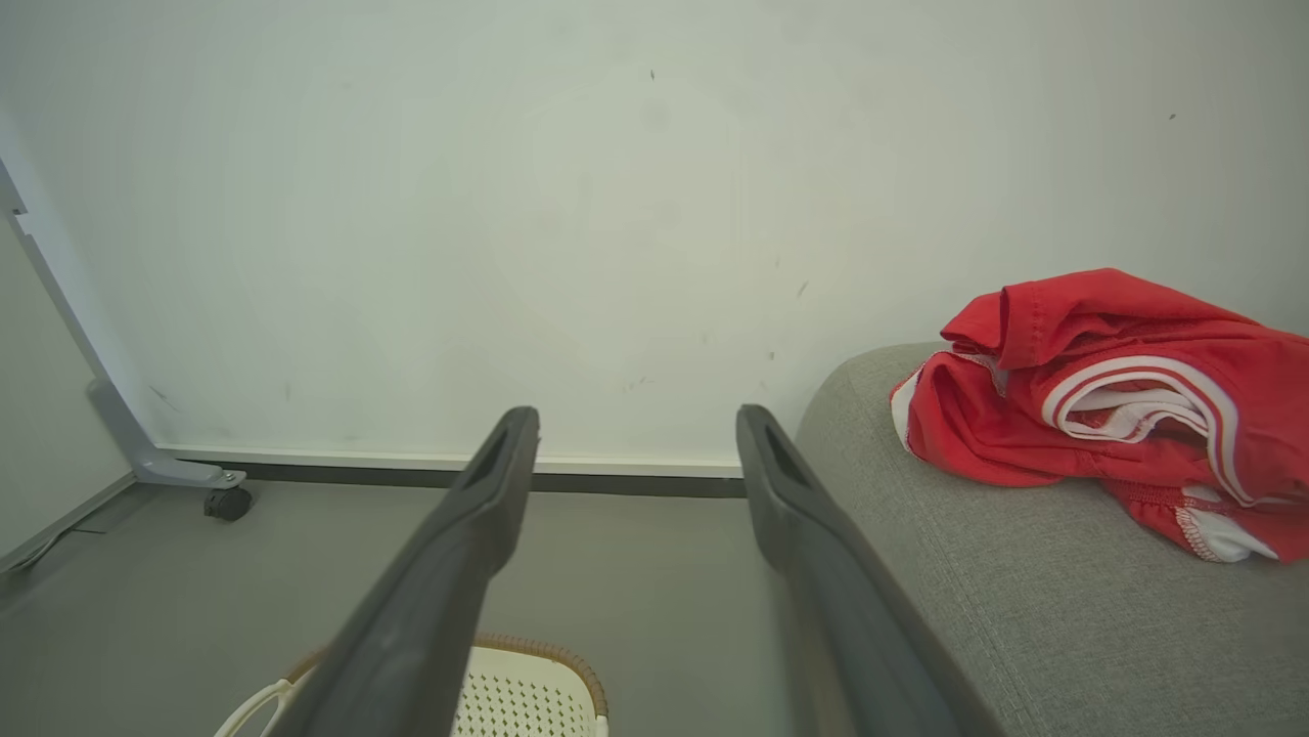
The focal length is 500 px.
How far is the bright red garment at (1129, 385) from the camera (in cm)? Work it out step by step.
Physical size: about 11.4 cm
Edge pixels: (1099, 477), (1163, 288)
Size in pixels = sqrt((1163 - 1099)^2 + (477 - 288)^2) = 200 px
Distance from the camera = focal length * physical size / size in pixels = 500 * 11.4 / 200 = 28.5 cm
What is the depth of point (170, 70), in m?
0.56
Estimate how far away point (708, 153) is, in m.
0.56
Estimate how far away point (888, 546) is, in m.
0.34
